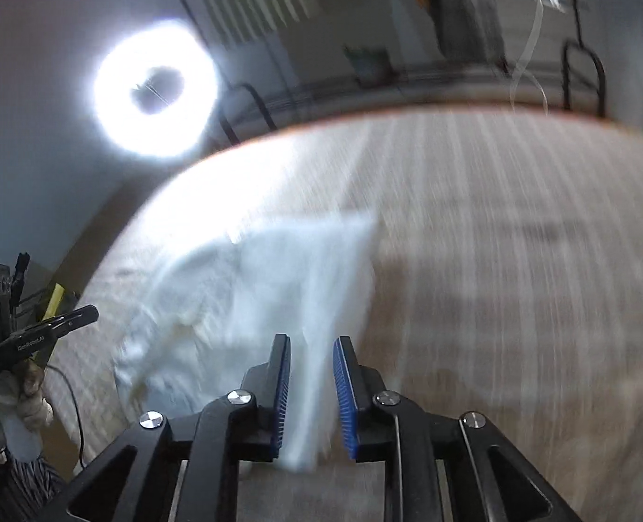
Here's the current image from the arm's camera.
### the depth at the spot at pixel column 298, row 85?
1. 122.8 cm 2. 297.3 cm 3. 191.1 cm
1

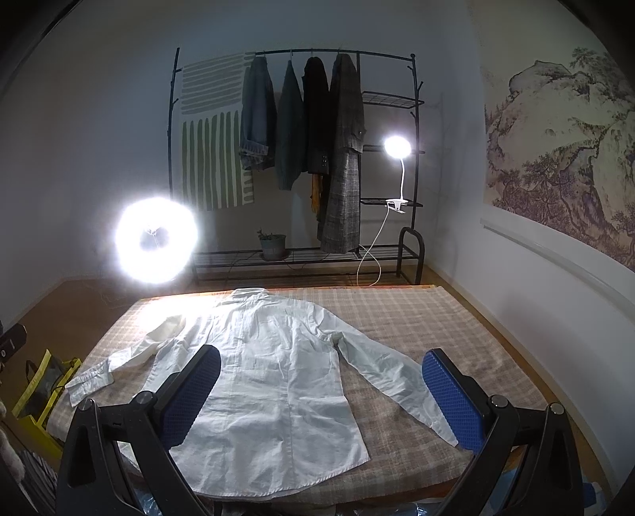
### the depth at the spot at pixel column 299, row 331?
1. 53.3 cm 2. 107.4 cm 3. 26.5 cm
1

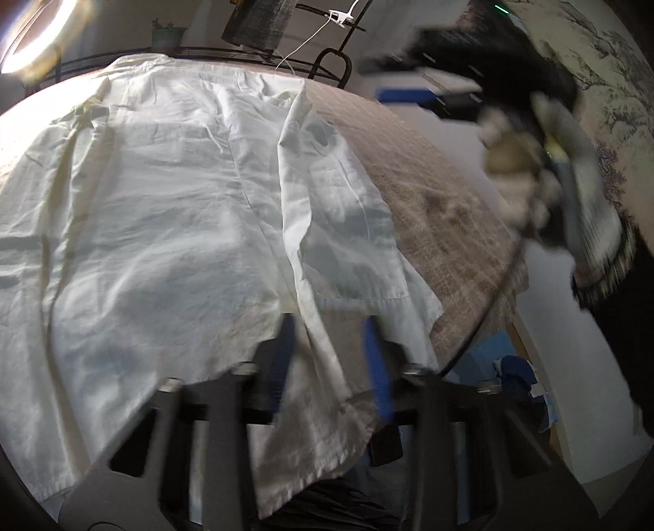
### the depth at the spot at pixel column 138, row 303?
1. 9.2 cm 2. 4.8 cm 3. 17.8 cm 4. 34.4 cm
1

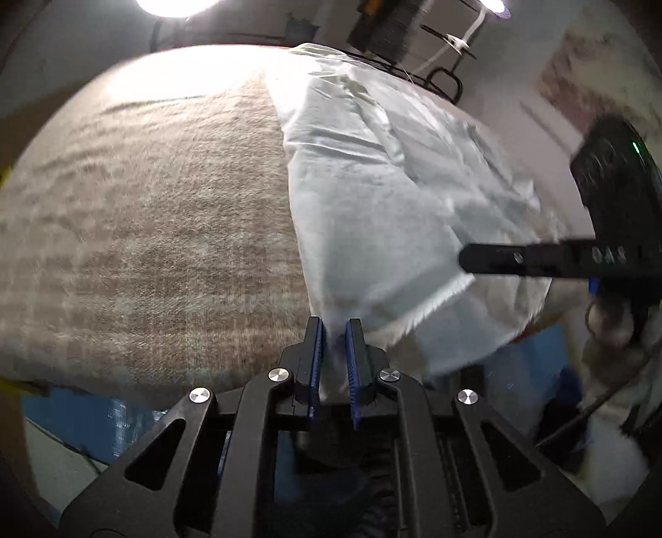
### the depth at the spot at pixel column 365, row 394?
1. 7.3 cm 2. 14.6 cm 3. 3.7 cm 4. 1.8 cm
1

